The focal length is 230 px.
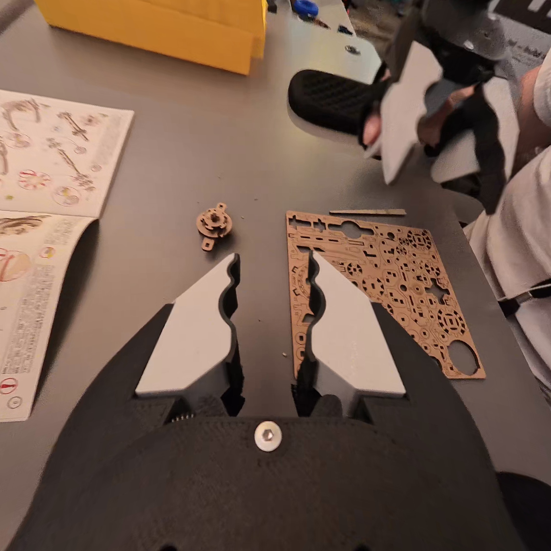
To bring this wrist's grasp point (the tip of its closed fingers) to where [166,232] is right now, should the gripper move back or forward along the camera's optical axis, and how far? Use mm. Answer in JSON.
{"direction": "forward", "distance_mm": 55}

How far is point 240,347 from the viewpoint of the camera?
0.178 metres

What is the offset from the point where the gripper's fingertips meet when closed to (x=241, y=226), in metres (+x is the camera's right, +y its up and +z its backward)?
(-0.033, 0.034, -0.076)

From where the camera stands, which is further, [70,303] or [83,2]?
[83,2]

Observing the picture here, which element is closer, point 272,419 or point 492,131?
point 272,419

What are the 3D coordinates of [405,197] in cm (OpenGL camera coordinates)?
(17.1, 10.2, -30.4)

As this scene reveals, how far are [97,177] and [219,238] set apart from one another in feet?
0.416

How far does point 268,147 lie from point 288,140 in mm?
34

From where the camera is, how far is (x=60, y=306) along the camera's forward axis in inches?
6.46

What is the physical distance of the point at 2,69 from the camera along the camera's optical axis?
0.827ft

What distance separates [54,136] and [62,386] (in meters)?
0.237

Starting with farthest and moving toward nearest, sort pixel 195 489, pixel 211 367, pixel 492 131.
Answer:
1. pixel 492 131
2. pixel 211 367
3. pixel 195 489

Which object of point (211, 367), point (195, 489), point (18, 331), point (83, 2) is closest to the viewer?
point (195, 489)

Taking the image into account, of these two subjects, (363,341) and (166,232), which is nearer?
(363,341)

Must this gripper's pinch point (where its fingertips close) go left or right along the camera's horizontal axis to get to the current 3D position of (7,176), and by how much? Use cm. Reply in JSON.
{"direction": "left", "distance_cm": 22.8}

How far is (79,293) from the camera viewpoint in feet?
0.560

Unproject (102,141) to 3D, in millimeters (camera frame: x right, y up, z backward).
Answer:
(-176, 136, -235)

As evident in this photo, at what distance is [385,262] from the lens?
0.243 metres

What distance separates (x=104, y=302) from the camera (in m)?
0.171

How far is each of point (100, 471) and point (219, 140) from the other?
1.005 feet

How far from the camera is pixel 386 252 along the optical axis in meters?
0.251

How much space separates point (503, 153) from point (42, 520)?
26.6 centimetres

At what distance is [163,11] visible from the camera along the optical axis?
29.0 cm

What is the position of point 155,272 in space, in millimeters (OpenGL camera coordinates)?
(-98, 2, -189)

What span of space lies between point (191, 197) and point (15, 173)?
0.144 meters

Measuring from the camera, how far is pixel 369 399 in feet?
0.200

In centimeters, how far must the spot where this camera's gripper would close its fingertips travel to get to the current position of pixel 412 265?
17.7
